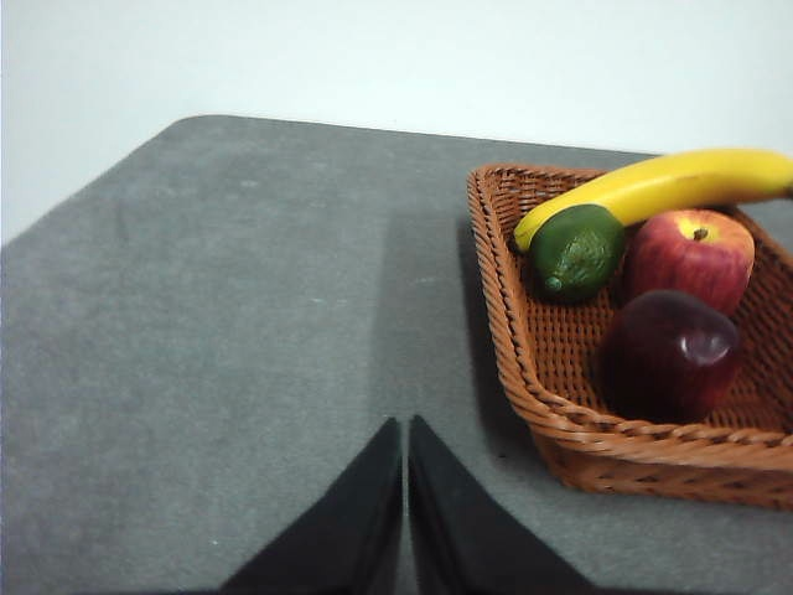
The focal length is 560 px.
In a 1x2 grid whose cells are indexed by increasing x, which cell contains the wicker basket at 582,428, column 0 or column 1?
column 1
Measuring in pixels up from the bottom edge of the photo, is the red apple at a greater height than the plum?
yes
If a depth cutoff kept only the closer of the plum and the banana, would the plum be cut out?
no
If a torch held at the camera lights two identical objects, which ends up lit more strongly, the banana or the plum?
the plum
